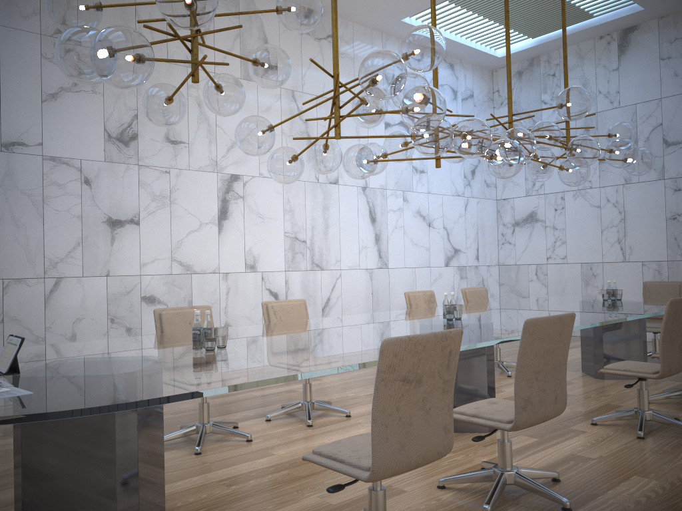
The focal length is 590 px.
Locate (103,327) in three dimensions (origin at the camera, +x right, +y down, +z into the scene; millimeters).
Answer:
(-2559, 779, 6367)

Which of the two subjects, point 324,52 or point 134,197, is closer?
point 134,197

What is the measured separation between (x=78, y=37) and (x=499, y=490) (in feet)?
10.1

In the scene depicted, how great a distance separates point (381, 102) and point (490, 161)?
3.15 feet

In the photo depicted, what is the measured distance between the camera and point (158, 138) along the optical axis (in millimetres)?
6855

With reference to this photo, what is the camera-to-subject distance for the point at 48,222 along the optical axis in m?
6.04

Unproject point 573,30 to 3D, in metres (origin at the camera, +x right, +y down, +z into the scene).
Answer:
(3.77, -3.67, 9.61)

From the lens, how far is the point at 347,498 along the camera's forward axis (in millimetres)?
3252

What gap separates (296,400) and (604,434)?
275 cm

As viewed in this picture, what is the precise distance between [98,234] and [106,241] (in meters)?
0.12

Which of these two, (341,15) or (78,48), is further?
(341,15)

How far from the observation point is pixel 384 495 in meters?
2.61

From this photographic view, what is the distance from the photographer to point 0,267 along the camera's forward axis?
574 centimetres

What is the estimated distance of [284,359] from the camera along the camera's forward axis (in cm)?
283

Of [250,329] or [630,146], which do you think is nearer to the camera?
[250,329]

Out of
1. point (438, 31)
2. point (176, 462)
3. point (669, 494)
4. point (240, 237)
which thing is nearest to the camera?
point (669, 494)

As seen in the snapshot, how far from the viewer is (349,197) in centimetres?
879

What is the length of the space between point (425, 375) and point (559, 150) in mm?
8931

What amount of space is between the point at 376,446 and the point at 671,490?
1.99m

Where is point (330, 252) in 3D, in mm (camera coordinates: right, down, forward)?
(-149, -43, 8515)

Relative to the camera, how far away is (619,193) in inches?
376

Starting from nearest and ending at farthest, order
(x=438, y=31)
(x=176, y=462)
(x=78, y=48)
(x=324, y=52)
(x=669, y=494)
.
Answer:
(x=78, y=48)
(x=669, y=494)
(x=438, y=31)
(x=176, y=462)
(x=324, y=52)

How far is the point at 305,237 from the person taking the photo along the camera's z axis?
8.22 m
